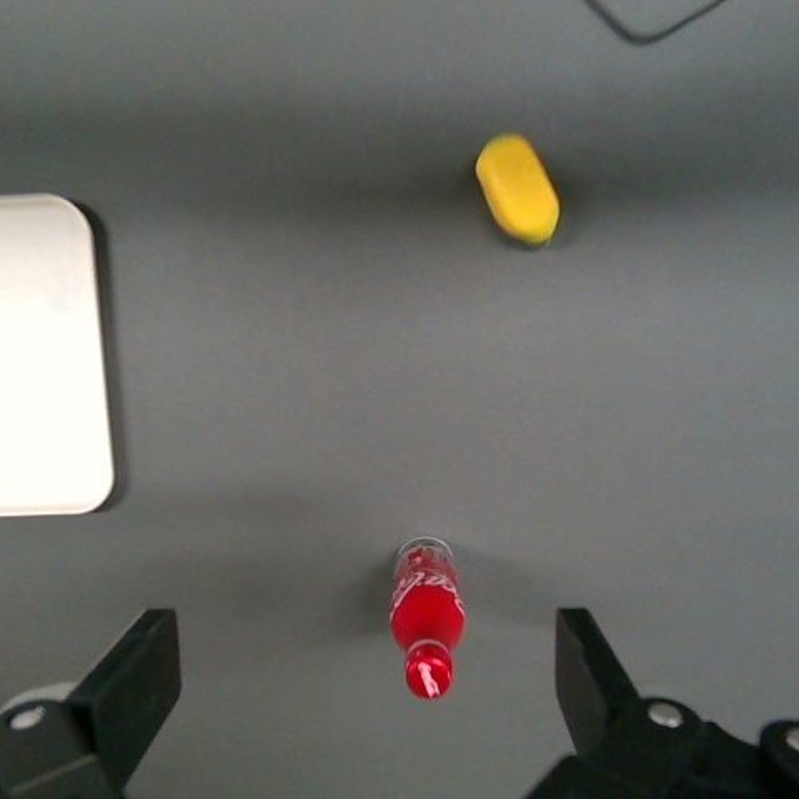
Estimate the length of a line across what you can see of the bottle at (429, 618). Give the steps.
Real size ≈ 5.0 cm
Endpoints: (390, 618), (463, 618)
Size in pixels = 463 - 390 = 73 px
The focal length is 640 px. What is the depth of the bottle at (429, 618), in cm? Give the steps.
Depth = focal length * real size / size in pixels = 640 * 5.0 / 73 = 43.8 cm
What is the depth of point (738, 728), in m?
0.566
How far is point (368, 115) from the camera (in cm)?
51.8
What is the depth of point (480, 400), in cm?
54.0
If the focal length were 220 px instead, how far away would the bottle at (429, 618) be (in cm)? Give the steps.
Depth = focal length * real size / size in pixels = 220 * 5.0 / 73 = 15.1 cm
